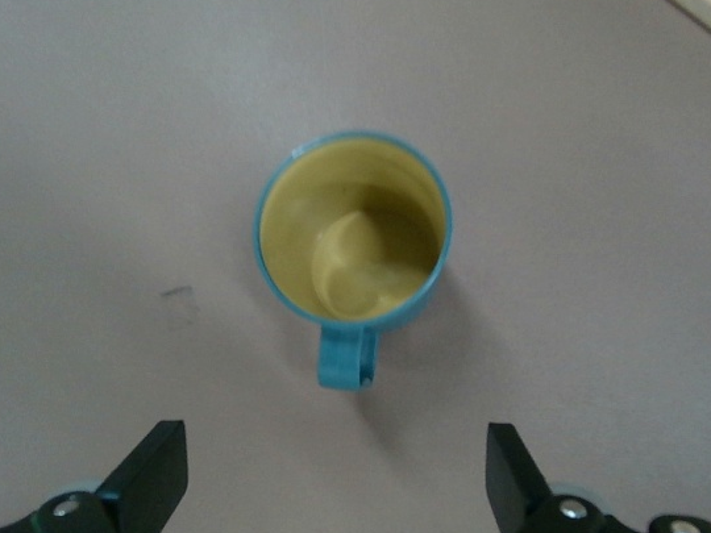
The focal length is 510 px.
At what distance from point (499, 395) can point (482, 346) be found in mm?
28

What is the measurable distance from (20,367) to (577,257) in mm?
342

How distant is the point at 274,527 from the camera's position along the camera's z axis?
281 mm

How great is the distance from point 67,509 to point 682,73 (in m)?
0.364

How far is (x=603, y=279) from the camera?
11.16 inches

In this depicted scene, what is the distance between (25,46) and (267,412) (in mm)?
315

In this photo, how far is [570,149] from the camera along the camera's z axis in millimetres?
301

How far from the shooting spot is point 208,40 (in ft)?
1.145

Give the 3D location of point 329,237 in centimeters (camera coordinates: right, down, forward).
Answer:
(-1.5, -1.7, 30.6)

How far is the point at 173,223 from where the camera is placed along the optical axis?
325mm

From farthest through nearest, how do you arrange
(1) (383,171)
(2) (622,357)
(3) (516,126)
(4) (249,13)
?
(4) (249,13)
(3) (516,126)
(2) (622,357)
(1) (383,171)

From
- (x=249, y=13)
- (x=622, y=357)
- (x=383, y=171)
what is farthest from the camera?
(x=249, y=13)

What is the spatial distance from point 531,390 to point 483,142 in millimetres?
148

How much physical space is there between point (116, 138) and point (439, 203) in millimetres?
239

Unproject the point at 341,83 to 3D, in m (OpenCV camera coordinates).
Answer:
(-0.009, -0.119, 0.329)

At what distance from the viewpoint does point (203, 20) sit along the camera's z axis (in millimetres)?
353

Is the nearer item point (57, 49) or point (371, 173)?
point (371, 173)

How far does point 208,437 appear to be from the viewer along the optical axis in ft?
0.970

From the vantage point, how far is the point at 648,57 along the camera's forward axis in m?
0.305

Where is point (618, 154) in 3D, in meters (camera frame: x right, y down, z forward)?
(0.156, -0.066, 0.296)

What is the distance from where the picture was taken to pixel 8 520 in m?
0.302

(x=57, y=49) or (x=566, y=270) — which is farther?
(x=57, y=49)
